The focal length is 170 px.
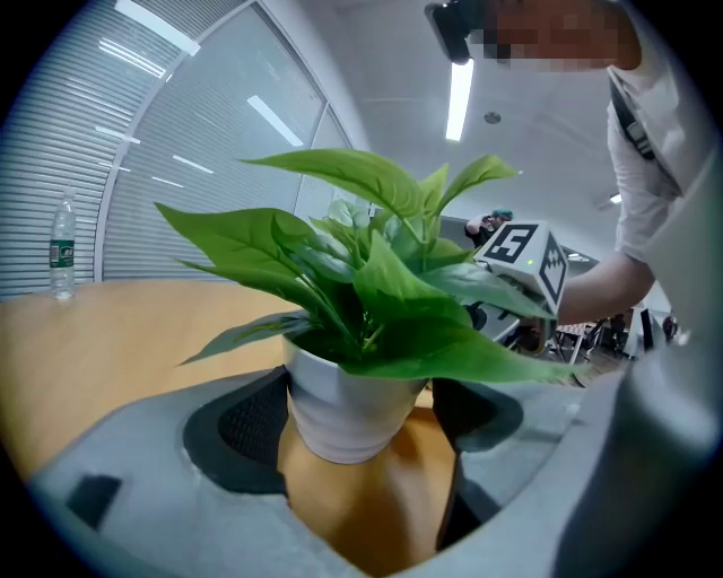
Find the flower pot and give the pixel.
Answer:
(346, 408)

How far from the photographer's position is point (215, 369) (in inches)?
5.96

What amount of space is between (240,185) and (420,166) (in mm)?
3367

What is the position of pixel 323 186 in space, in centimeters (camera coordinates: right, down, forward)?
(-37.9, -96.0, 150.8)

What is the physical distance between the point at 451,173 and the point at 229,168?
11.844ft

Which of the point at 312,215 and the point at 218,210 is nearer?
the point at 218,210

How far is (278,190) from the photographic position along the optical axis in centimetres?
101.4

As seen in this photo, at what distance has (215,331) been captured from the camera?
0.229m

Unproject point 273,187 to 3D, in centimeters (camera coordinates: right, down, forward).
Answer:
(-59.0, -64.8, 97.2)

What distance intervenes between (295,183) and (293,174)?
7.1 cm

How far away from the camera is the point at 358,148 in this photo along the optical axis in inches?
79.45

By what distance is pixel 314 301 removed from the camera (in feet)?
0.253

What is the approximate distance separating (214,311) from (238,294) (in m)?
0.187

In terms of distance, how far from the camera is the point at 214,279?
730mm

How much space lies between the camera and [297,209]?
1246mm

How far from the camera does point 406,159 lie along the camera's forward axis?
9.585ft
